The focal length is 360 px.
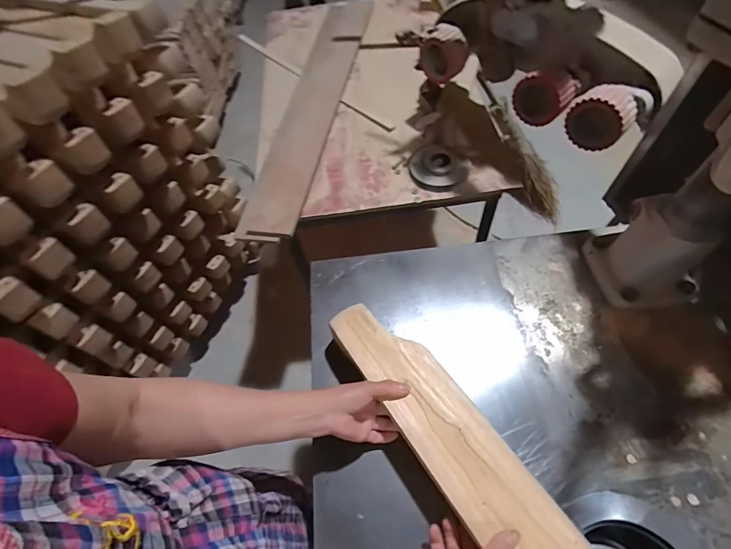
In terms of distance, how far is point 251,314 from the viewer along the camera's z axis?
154.9 cm

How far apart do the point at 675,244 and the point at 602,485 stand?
346 millimetres

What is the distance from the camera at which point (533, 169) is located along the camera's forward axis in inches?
62.32

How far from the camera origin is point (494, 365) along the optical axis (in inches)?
22.42

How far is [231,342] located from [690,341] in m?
1.409

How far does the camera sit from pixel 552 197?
1.604 meters

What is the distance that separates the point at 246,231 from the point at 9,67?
21.57 inches

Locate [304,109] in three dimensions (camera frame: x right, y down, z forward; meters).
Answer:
(-0.169, -0.458, 1.010)

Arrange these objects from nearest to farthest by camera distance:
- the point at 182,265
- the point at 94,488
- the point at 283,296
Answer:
1. the point at 94,488
2. the point at 182,265
3. the point at 283,296

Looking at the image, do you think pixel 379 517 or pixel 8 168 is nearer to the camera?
pixel 379 517

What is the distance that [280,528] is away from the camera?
465 millimetres

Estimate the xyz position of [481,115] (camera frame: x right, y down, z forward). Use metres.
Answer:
(0.379, -0.520, 1.192)

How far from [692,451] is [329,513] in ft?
1.625

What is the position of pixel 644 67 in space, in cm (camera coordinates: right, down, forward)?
(56.8, -42.1, 73.7)

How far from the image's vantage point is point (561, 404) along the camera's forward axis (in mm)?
537

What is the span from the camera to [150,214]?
0.942 metres

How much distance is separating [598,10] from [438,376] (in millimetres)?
834

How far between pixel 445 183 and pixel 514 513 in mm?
723

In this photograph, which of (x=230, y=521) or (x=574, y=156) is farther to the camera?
(x=574, y=156)

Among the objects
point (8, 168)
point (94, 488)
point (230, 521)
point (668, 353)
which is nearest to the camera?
point (94, 488)

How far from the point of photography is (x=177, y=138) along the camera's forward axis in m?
0.971

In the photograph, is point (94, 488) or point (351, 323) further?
point (351, 323)

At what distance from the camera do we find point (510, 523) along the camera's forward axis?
1.294ft
